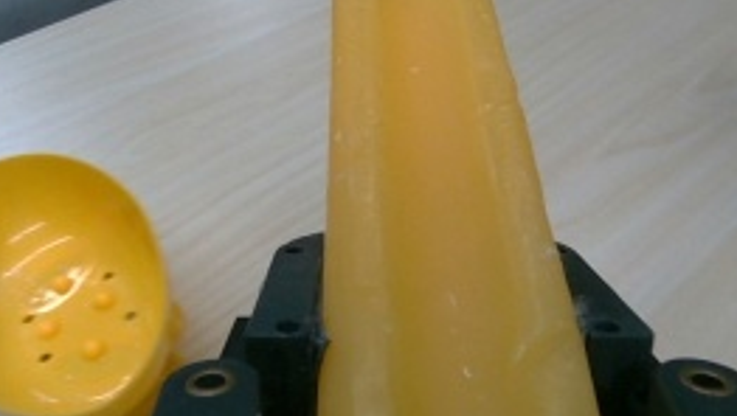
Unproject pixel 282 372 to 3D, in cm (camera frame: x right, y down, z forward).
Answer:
(-1.1, 2.1, 7.5)

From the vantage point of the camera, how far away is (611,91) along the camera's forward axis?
364 mm

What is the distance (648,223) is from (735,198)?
0.051m

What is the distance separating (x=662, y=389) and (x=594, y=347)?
0.42 inches

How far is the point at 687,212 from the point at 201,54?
0.303 metres

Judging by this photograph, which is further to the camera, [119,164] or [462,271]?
[119,164]

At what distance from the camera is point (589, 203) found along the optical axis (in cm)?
29.8

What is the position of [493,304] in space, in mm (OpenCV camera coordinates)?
(17, 13, 81)

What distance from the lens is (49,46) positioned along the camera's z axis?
0.417 m

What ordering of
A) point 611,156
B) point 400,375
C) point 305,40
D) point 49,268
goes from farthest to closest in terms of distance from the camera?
point 305,40 > point 611,156 > point 49,268 > point 400,375

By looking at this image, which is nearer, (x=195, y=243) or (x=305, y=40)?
(x=195, y=243)

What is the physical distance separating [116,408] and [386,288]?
135 mm

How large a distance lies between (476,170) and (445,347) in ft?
0.104

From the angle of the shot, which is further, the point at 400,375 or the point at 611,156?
the point at 611,156

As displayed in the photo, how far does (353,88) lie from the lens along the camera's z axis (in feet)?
0.384

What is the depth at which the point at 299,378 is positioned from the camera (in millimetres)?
75

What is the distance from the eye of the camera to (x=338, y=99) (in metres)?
0.116

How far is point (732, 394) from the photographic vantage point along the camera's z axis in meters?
0.066

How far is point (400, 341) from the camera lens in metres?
0.078

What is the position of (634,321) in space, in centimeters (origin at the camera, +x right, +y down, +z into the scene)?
(3.5, 1.5, 8.0)

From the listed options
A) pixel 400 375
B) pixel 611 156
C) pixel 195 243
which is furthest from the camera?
pixel 611 156

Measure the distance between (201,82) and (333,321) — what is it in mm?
330

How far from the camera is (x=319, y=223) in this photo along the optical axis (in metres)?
0.293
